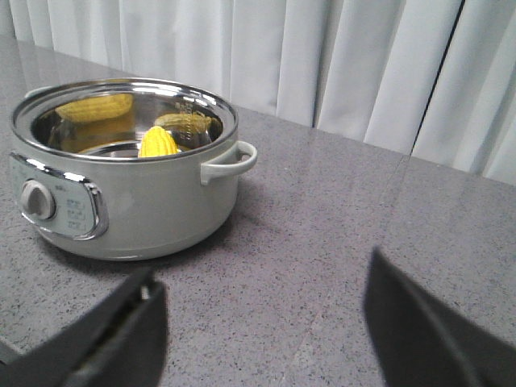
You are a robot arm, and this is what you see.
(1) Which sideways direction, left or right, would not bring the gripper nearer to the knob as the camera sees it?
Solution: Right
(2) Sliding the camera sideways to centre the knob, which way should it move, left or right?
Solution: Left
